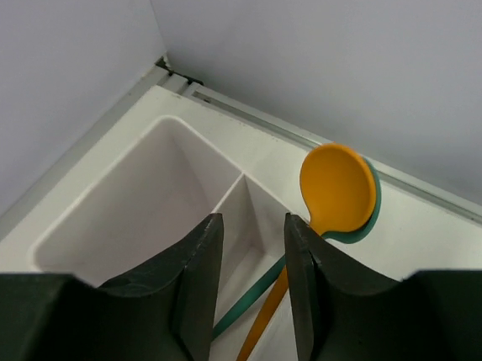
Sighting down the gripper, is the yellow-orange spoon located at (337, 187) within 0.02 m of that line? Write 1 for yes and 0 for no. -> 0
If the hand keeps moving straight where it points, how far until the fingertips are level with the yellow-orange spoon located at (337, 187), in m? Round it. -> Roughly 0.02 m.
